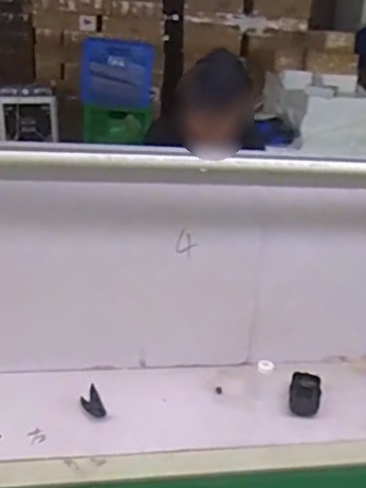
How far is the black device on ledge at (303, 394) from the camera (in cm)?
102.8
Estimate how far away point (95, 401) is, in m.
0.970
